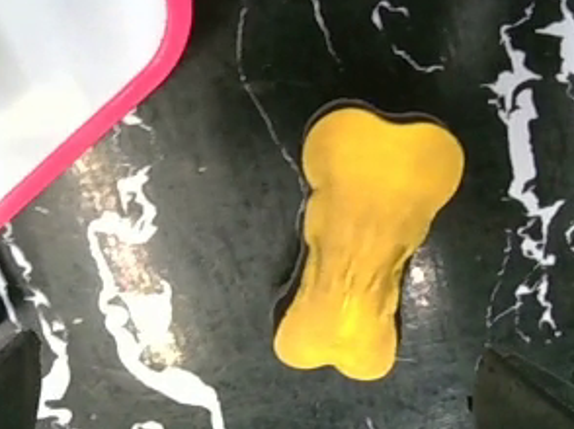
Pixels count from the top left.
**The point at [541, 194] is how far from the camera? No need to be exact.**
Approx. 21 cm

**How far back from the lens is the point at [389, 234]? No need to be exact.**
Approx. 19 cm

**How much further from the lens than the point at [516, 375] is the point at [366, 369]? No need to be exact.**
Approx. 8 cm

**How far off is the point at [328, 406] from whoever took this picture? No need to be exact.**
Approx. 24 cm

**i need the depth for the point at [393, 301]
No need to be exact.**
Approx. 20 cm

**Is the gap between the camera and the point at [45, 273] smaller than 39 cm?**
Yes

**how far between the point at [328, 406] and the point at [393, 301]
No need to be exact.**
Approx. 5 cm

